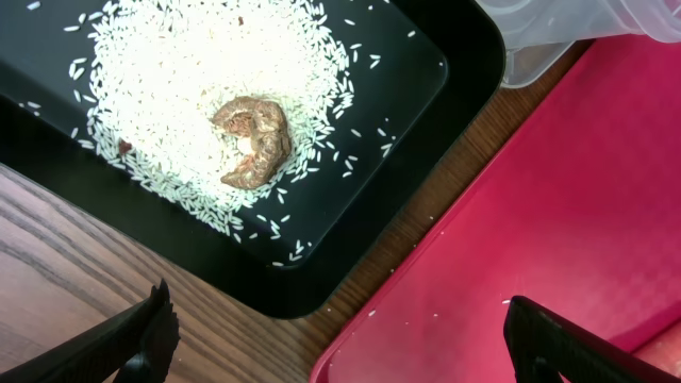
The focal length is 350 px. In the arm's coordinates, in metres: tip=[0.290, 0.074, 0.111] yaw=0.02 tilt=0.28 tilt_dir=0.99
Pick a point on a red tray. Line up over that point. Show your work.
Red tray: pixel (557, 233)
Spot straight below the gripper: (307, 203)
Error right in the picture ≈ 0.181 m
Error up in the picture ≈ -0.029 m
Picture right, in the arm's axes = (cos(yaw), sin(yaw)) = (cos(0.02), sin(0.02)) = (1.000, 0.020)
Picture up, in the arm's axes = (-sin(yaw), cos(yaw)) = (-0.020, 1.000)
Move = error right × picture right + error up × picture up = 0.181 × (1.000, 0.020) + (-0.029) × (-0.020, 1.000) = (0.182, -0.025) m
New position = tip + move = (0.290, 0.074) + (0.182, -0.025) = (0.472, 0.049) m
Length of the move = √(0.182² + (-0.025)²) = 0.184 m
Already lined up (within 0.02 m)? 0.184 ≥ 0.02, so no
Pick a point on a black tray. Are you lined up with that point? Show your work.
Black tray: pixel (431, 96)
Spot straight below the gripper: (307, 203)
Error right in the picture ≈ 0.076 m
Error up in the picture ≈ 0.065 m
Picture right, in the arm's axes = (cos(yaw), sin(yaw)) = (cos(0.02), sin(0.02)) = (1.000, 0.020)
Picture up, in the arm's axes = (-sin(yaw), cos(yaw)) = (-0.020, 1.000)
Move = error right × picture right + error up × picture up = 0.076 × (1.000, 0.020) + 0.065 × (-0.020, 1.000) = (0.075, 0.067) m
New position = tip + move = (0.290, 0.074) + (0.075, 0.067) = (0.365, 0.141) m
Length of the move = √(0.075² + 0.067²) = 0.101 m
Lined up (within 0.02 m)? 0.101 ≥ 0.02, so no
